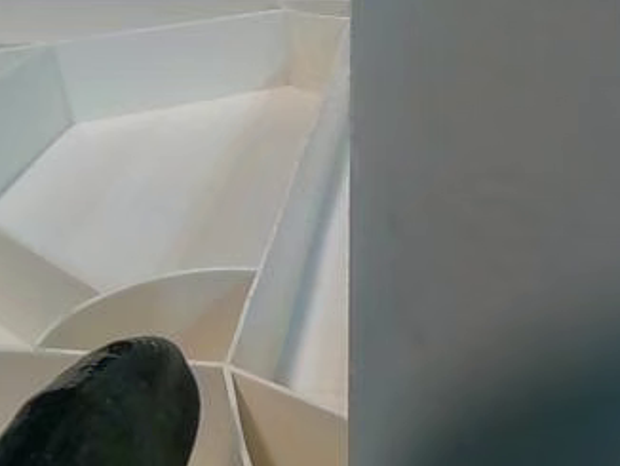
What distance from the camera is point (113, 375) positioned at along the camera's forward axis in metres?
0.08

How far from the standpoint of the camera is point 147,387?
8.4 centimetres

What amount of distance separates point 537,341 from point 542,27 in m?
0.02

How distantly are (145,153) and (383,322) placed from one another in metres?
0.23

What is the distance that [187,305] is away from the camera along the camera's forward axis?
0.514ft

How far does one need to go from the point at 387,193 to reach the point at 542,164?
0.039ft

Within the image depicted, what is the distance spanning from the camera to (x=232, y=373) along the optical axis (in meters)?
0.12

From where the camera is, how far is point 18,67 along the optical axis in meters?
0.27

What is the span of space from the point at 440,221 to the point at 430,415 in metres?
0.02

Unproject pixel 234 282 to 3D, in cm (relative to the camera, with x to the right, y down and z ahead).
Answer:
(-1.5, 1.0, 15.6)

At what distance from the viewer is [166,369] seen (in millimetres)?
91

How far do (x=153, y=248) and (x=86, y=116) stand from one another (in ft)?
0.34

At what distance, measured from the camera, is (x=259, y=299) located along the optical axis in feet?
0.51

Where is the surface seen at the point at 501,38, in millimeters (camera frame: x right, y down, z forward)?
(12, -12, 49)

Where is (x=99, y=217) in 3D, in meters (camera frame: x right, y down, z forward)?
(-0.064, -0.005, 0.239)

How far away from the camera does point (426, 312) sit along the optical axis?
2.26 inches

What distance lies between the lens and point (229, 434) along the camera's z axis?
0.419 feet
